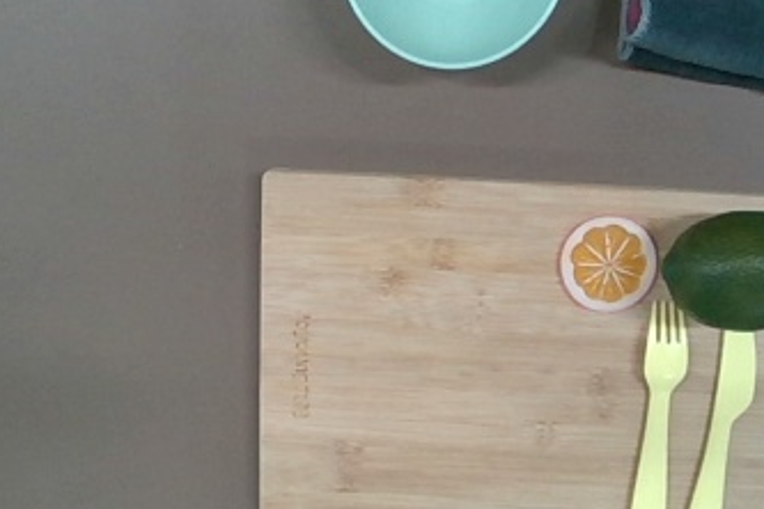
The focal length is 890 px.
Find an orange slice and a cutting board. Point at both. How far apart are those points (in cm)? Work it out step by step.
Orange slice: at (606, 260), depth ≈ 52.5 cm
Cutting board: at (448, 404), depth ≈ 55.4 cm
Gap in the image plane ≈ 12.9 cm
Depth gap = 55.4 − 52.5 = 2.9 cm
Straight-line distance = √(gap in the image plane² + depth gap²) = √(12.9² + 2.9²) = 13.2 cm
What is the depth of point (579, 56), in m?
0.52
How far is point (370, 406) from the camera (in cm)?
55.7
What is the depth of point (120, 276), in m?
0.56
